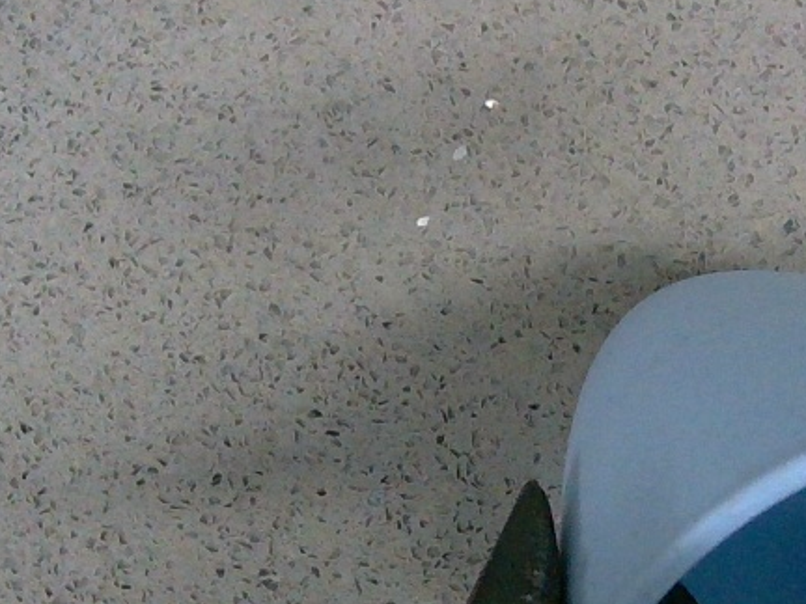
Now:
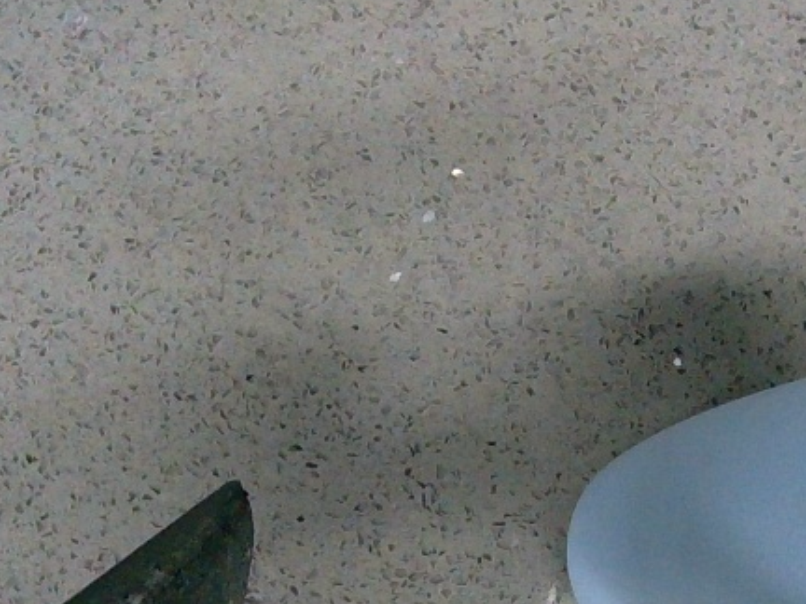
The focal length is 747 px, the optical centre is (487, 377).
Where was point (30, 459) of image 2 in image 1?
[25, 429]
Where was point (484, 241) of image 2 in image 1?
[522, 179]
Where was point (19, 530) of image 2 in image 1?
[15, 506]
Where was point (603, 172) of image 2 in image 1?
[656, 99]
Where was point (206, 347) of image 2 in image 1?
[214, 303]
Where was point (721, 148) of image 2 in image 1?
[791, 69]
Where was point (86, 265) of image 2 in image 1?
[81, 214]
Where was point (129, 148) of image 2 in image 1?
[126, 83]
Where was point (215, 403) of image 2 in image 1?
[225, 365]
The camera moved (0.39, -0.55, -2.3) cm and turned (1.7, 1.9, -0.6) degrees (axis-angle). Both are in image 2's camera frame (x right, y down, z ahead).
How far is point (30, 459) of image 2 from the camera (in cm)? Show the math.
Same point in image 1: (25, 429)
Lens distortion: small
With the camera's turn undone = (25, 429) rotated by (-1.7, -1.9, 0.6) degrees = (-12, 448)
Shift in x = -12 − 30 = -42 px
Pixels from centre = -12 − 487 = -499 px
Depth = (focal length × move right − pixels from centre × move ahead) / shift = (747 × 0.39 − (-499) × (-2.3)) / (-42) = (291.33 − 1147.7) / (-42) = -856.37 / (-42) = 20.4 cm
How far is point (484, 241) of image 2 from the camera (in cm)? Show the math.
Same point in image 1: (522, 179)
Lens distortion: small
With the camera's turn undone = (522, 179) rotated by (-1.7, -1.9, 0.6) degrees = (499, 203)
Shift in y = 203 − 241 = -38 px
Pixels from centre = 203 − 377 = -174 px
Depth = (focal length × move down − pixels from centre × move ahead) / shift = (747 × (-0.55) − (-174) × (-2.3)) / (-38) = (-410.85 − 400.2) / (-38) = -811.05 / (-38) = 21.3 cm
